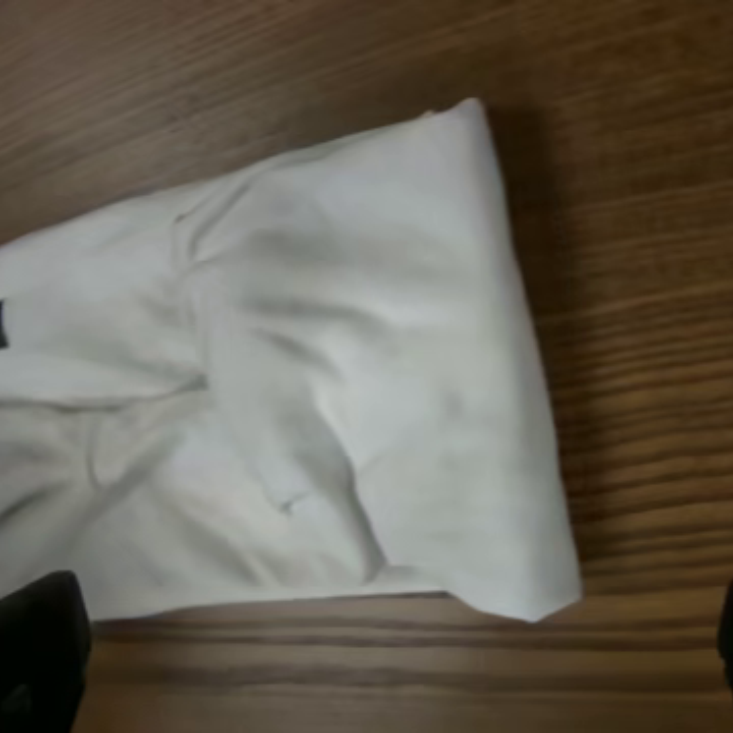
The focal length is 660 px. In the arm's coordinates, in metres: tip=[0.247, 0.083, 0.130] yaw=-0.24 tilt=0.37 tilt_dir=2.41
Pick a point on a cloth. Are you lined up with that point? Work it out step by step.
Cloth: at (200, 404)
Going straight down, the gripper lands at: (541, 389)
Offset right in the picture ≈ -0.133 m
Offset up in the picture ≈ -0.023 m
Picture right, in the arm's axes = (cos(yaw), sin(yaw)) = (cos(-0.24), sin(-0.24)) = (0.971, -0.238)
Picture up, in the arm's axes = (-sin(yaw), cos(yaw)) = (0.238, 0.971)
Move = offset right × picture right + offset up × picture up = -0.133 × (0.971, -0.238) + (-0.023) × (0.238, 0.971) = (-0.135, 0.009) m
New position = tip + move = (0.247, 0.083) + (-0.135, 0.009) = (0.112, 0.092) m
Distance to move = √((-0.135)² + 0.009²) = 0.135 m
Lined up (within 0.02 m)? 0.135 ≥ 0.02, so no
